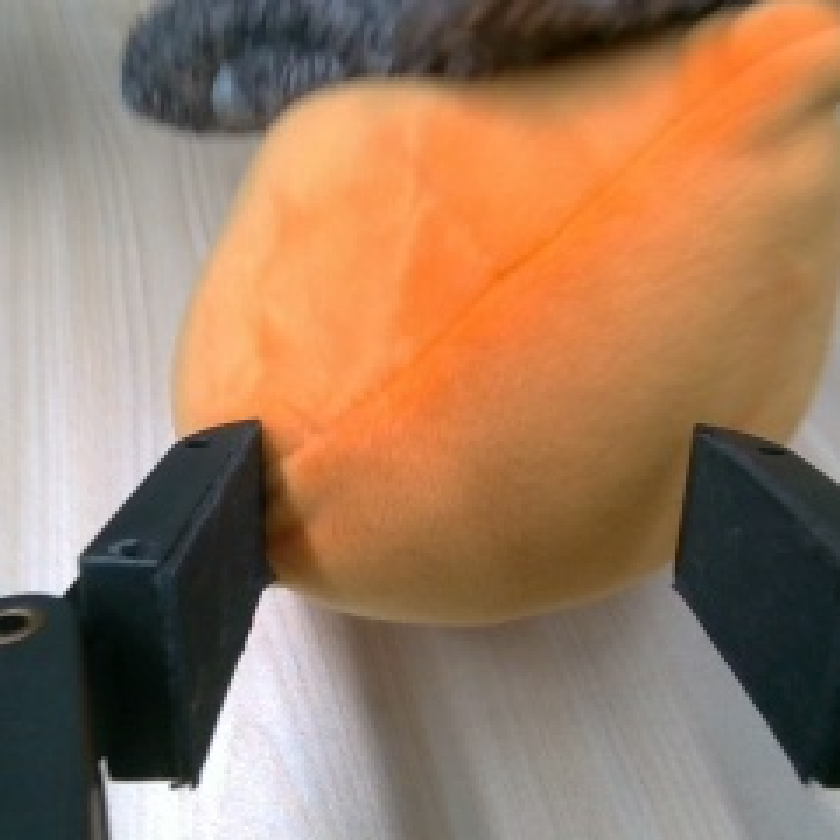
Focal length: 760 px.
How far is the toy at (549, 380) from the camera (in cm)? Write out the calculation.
Physical span ≈ 7.4 cm
Edges: (490, 87), (593, 598)
Span in pixels = √((593 − 490)² + (598 − 87)²) = 521 px
Depth = focal length × physical span / span in pixels = 760 × 7.4 / 521 = 10.8 cm
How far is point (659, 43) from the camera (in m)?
0.11
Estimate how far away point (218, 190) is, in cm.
26.8
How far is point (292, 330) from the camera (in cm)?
10.7
